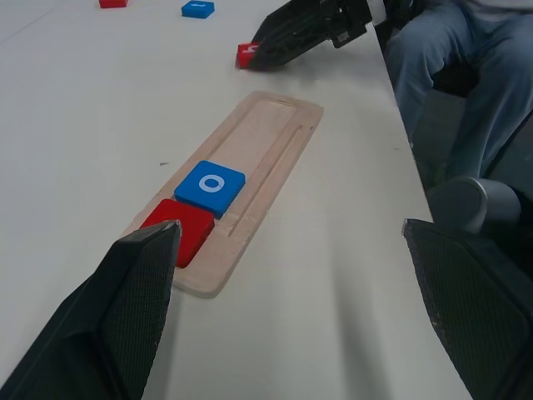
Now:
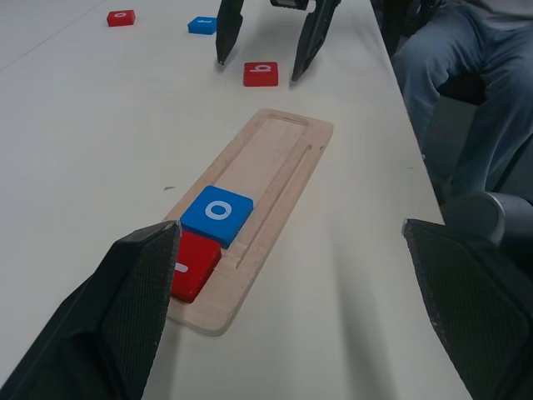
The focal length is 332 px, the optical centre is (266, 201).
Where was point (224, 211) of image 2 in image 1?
[217, 184]
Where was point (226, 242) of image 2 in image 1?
[219, 212]
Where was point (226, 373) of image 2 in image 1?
[217, 332]
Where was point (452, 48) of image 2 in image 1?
[448, 36]
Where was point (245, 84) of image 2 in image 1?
[237, 65]
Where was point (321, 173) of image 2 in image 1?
[311, 151]
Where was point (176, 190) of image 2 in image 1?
[170, 165]
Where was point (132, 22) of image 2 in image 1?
[124, 5]
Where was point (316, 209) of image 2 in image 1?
[305, 185]
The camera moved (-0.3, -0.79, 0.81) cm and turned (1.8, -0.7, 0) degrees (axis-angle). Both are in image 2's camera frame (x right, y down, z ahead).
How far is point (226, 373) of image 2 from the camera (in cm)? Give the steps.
Same point in image 1: (217, 332)
Lens distortion: small
Without the rotation = (217, 332) rotated by (-1.8, 0.7, 0) degrees = (221, 344)
Disparity in y = 344 − 373 = -29 px
Pixels from centre = 344 − 201 = 143 px
Depth = (focal length × move down − pixels from centre × move ahead) ÷ disparity = (332 × (-0.79) − 143 × 0.81) ÷ (-29) = (-262.28 − 115.83) ÷ (-29) = -378.11 ÷ (-29) = 13.0 cm
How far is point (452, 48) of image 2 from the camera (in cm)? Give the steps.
Same point in image 1: (448, 36)
Lens distortion: small
Without the rotation = (448, 36) rotated by (-1.8, 0.7, 0) degrees = (451, 48)
Disparity in x = 451 − 452 = -1 px, too small to triangulate
Depth by eye ≈ 91.7 cm
